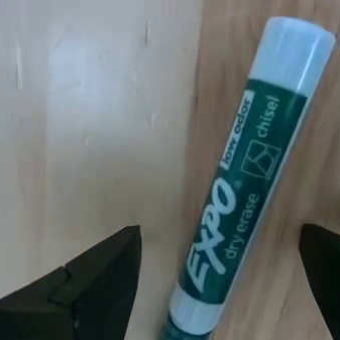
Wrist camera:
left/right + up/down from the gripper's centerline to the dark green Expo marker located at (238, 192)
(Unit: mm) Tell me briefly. 1 mm to the right and 24 mm up, roughly.
